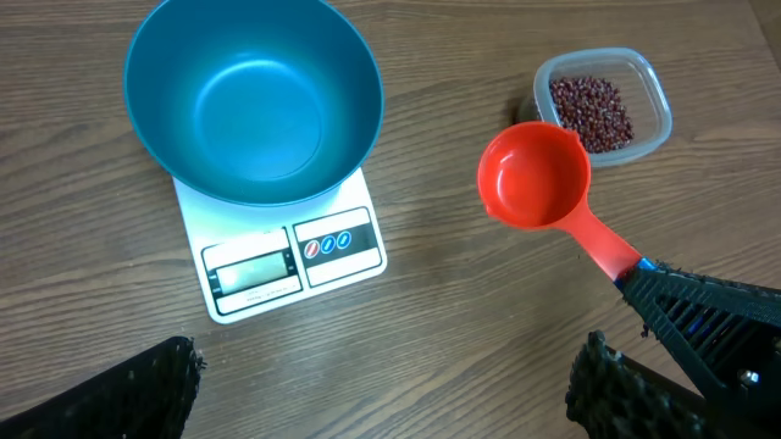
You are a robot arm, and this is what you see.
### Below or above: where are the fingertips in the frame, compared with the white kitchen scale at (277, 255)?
The fingertips appear below the white kitchen scale at (277, 255) in the frame.

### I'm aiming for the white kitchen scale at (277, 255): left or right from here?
I'd say left.

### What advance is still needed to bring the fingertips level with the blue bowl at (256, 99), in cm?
It's 27.0 cm.

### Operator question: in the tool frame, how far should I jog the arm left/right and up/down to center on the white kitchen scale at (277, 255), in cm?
Shift 9.4 cm left and 9.8 cm down.

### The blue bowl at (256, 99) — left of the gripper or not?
Yes

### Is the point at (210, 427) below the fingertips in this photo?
Yes.

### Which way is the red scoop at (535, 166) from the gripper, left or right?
The red scoop at (535, 166)? right.

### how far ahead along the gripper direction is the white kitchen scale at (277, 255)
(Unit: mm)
Still 210 mm.

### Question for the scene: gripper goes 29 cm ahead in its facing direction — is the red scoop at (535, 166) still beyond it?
No

